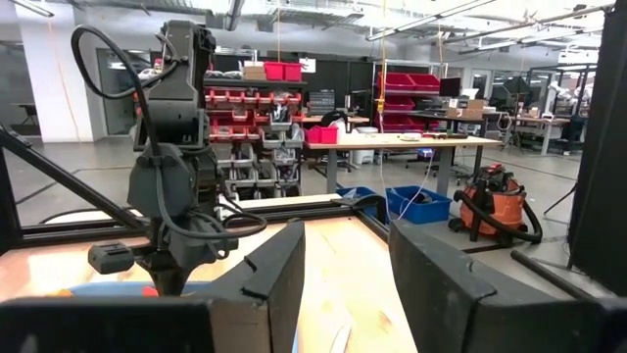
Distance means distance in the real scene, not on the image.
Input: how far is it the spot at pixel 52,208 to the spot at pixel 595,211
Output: Just about 4.36 m.
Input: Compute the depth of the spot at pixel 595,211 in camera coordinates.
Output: 2.05 m from the camera.
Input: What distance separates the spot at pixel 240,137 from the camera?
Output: That's 2.24 m.
